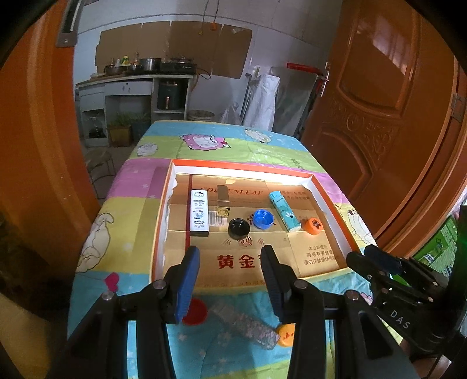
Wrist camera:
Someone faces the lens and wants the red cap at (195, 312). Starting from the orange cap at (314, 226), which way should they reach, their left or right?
right

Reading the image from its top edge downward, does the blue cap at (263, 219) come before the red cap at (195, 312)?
yes

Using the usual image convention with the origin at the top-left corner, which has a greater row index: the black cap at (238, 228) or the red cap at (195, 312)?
the red cap

